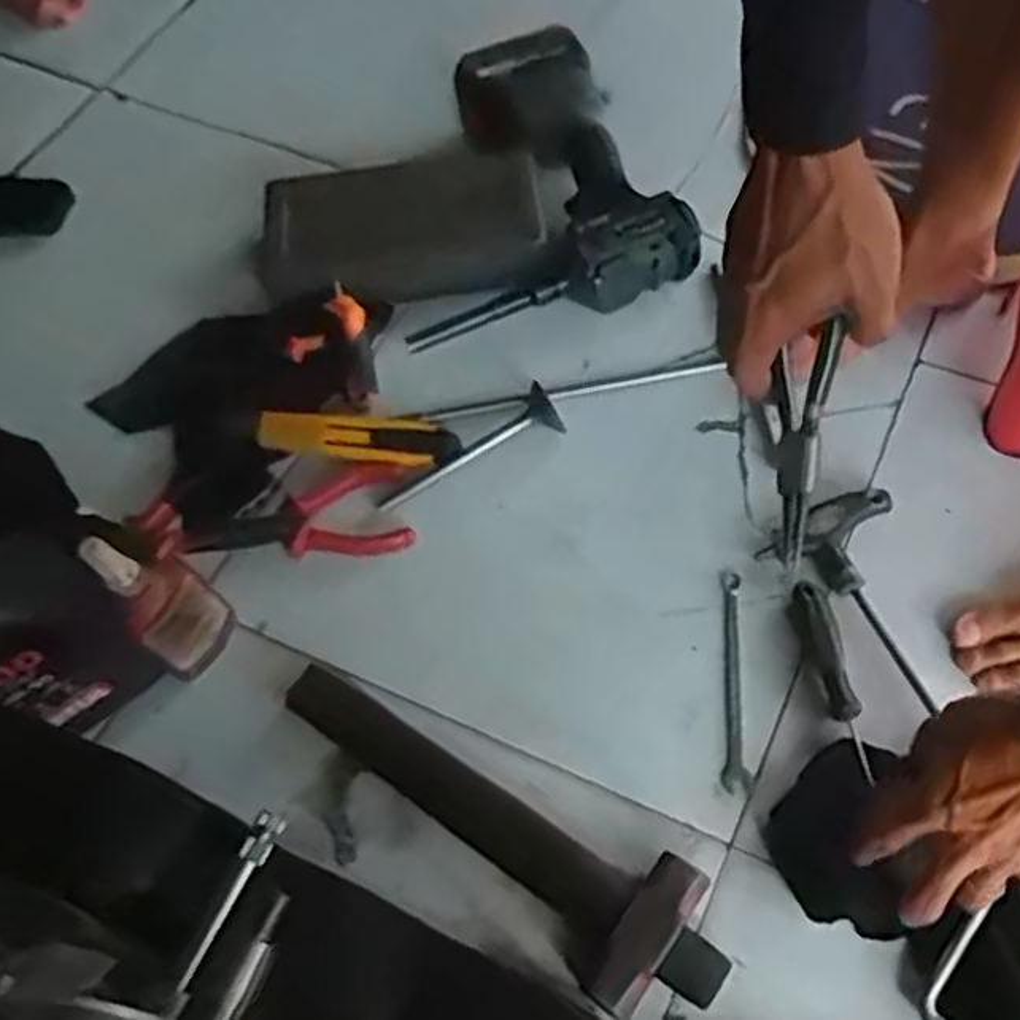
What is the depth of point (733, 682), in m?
0.62
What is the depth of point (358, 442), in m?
0.68
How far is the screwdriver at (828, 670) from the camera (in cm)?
61.3
